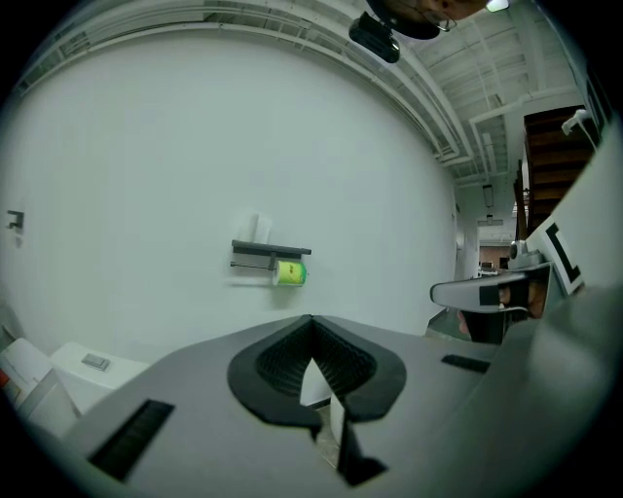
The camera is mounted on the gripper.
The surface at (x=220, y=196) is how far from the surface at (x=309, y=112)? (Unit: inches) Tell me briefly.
My estimate is 25.6 inches.
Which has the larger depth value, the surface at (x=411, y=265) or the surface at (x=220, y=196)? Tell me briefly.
That would be the surface at (x=411, y=265).
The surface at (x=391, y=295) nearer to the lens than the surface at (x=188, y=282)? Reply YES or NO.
NO
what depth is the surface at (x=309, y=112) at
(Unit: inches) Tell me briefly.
The depth is 24.8 inches.
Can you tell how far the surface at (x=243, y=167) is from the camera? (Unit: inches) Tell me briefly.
Approximately 20.3 inches.
